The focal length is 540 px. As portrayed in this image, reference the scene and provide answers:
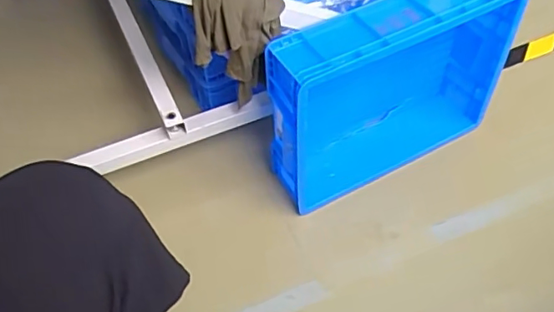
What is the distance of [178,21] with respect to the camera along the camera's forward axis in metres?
0.946

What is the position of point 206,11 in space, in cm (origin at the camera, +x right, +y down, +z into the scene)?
(-9.3, -18.8, 72.7)

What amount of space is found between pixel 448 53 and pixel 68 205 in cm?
79.8

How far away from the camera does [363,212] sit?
36.97 inches

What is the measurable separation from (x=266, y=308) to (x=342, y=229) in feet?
0.615

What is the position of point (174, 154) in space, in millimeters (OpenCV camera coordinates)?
(-192, -2, 1007)

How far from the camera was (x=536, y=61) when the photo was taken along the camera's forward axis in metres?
1.180

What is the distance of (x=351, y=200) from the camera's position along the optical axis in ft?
3.154

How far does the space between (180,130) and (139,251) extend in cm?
43.9

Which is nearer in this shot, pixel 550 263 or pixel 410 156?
pixel 550 263

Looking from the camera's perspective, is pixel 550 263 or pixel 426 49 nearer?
pixel 550 263

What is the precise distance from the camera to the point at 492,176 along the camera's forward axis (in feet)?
3.245

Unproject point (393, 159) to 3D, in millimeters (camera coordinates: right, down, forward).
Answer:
(214, 8, 1016)

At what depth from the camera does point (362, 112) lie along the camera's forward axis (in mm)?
1044

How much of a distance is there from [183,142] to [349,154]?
31.2 centimetres

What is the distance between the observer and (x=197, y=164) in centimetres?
102.2

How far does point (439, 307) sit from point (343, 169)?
0.291 metres

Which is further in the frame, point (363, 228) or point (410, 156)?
point (410, 156)

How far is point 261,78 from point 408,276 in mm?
404

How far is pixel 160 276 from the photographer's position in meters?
0.532

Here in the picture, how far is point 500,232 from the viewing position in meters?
0.921
